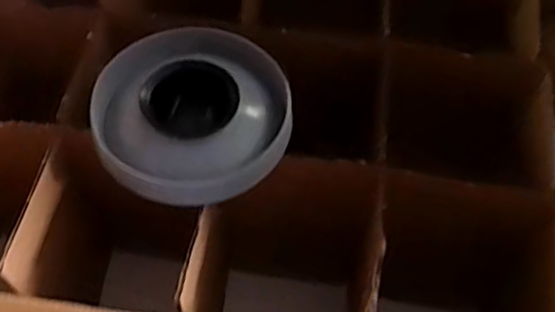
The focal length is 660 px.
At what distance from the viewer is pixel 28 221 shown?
0.435 m

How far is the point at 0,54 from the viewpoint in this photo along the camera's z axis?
1.940 ft

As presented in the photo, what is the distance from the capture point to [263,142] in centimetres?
44.5

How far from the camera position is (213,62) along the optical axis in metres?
0.465

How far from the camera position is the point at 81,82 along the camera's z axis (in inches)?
19.48

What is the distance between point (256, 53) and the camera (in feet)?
1.522

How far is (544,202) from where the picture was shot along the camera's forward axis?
476 mm
